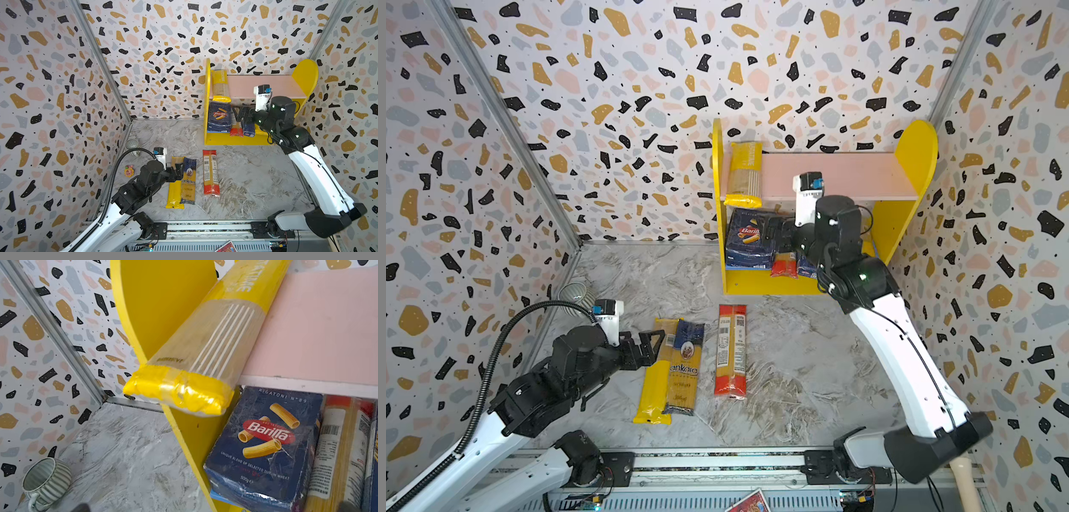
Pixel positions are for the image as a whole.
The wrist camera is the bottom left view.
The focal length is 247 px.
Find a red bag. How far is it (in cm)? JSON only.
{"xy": [336, 461], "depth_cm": 36.8}
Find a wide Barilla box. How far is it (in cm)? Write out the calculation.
Location: (267, 447)
Endpoints: (215, 442), (312, 461)
Apparent size = √((312 - 215)² + (461 - 442)²) = 99 px
Real size ≈ 14.7 cm
Distance from the camera = focal length · real size / apparent size = 247 · 14.7 / 99 = 36.7 cm
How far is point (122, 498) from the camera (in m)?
0.606
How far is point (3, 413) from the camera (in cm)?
66.8
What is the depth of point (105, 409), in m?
0.860
